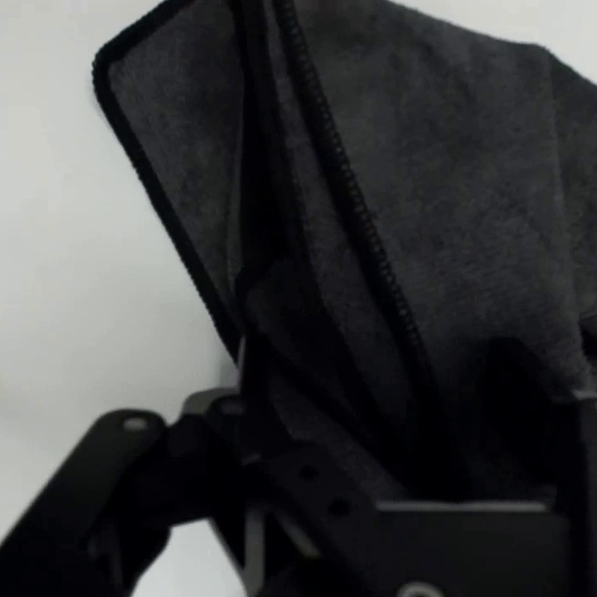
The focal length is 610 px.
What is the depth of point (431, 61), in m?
0.175
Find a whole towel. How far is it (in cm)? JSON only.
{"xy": [420, 197], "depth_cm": 16.3}
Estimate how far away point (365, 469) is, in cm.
17.6
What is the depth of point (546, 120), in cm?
17.7
